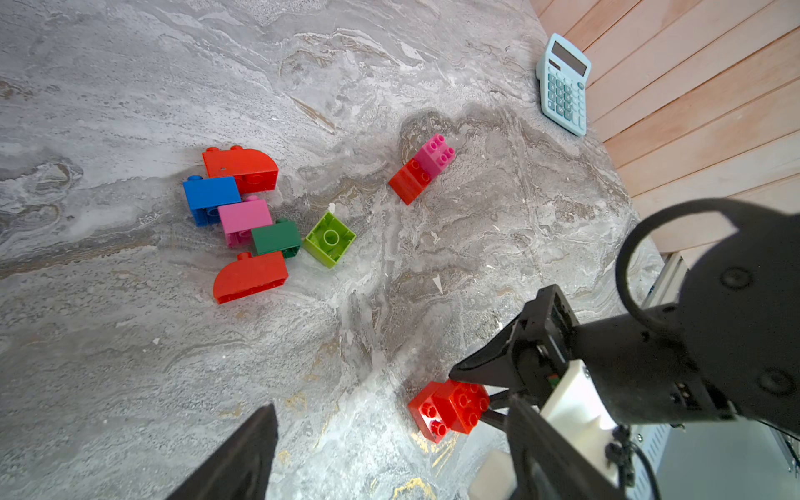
Distance from the end of the fingers to the pink brick seen at [246, 216], please. Answer in inches. No need to be exact.
Answer: 7 in
If I want the fingers aimed exactly at the blue brick seen at [209, 193], how do I shift them without going forward? Answer in inches. No need to be exact.
Answer: Left by 5 in, then up by 1 in
Tell me the distance between the camera and the blue brick seen at [209, 193]. Answer in inches. No need to be exact.
Answer: 8 in
